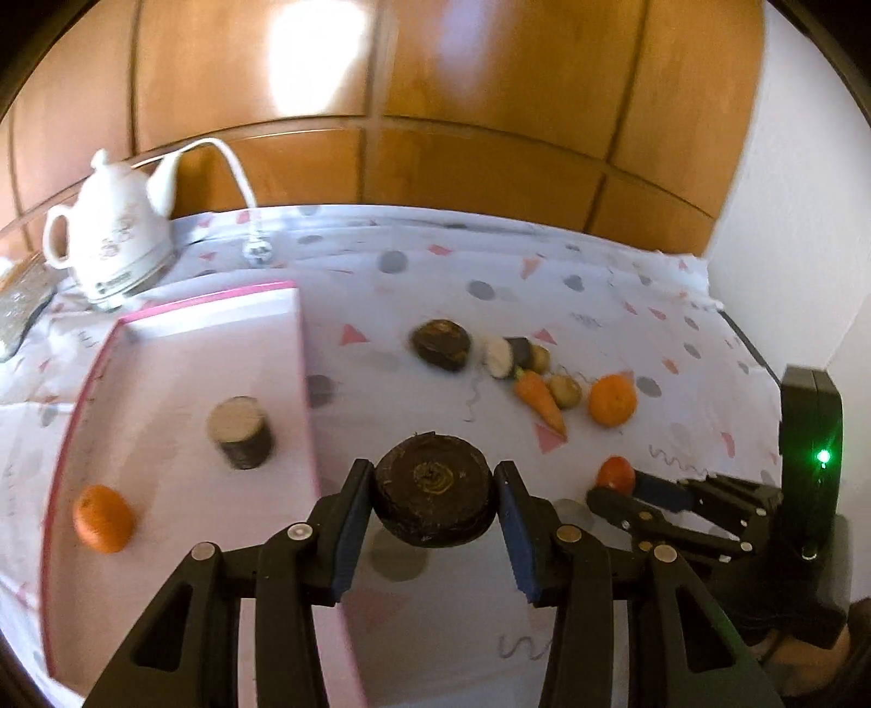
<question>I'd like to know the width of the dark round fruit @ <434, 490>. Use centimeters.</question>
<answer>4.1</answer>
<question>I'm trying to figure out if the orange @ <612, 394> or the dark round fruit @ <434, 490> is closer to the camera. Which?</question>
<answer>dark round fruit</answer>
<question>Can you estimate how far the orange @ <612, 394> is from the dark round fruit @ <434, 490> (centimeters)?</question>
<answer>18.4</answer>
